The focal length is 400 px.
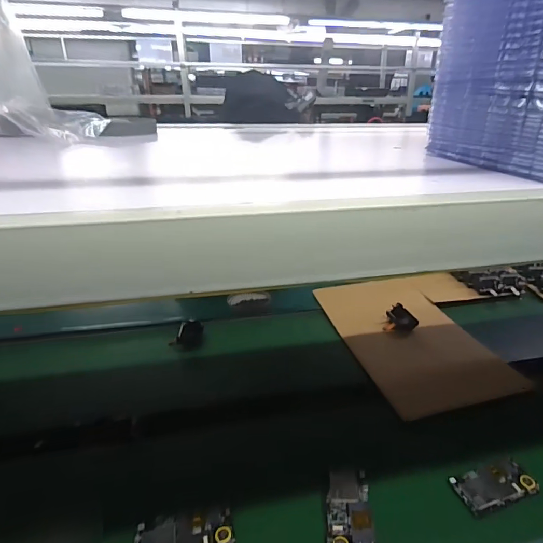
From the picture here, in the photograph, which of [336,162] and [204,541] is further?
[336,162]

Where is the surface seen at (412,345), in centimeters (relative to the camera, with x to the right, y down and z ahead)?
(34.2, 17.9, 93.0)

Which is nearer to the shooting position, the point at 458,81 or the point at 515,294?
the point at 458,81

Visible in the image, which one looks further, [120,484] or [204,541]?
[120,484]

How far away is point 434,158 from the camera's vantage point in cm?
46.4

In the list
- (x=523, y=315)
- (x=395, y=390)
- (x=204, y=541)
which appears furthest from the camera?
(x=523, y=315)

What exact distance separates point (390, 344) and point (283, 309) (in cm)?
27.7

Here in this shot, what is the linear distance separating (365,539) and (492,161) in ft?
1.591

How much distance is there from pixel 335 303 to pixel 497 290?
457mm

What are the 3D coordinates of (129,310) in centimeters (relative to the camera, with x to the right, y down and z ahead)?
(-37.5, 10.9, 111.6)

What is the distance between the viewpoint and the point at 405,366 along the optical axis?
0.938m

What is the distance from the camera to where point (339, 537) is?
50.9 cm

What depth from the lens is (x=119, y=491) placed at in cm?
61.1

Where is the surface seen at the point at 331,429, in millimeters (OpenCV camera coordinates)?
(120, 309, 761)

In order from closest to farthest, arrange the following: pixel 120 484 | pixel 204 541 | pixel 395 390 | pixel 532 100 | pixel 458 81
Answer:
pixel 532 100, pixel 458 81, pixel 204 541, pixel 120 484, pixel 395 390

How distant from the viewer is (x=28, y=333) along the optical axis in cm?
104.5

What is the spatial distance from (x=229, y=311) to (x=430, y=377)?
0.514 meters

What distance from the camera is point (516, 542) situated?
0.495m

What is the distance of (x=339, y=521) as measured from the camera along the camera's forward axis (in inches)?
20.88

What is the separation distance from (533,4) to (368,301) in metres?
0.783

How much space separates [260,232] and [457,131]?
1.062 feet

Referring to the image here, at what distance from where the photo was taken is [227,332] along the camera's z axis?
96.6 cm

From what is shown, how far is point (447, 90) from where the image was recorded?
1.401ft
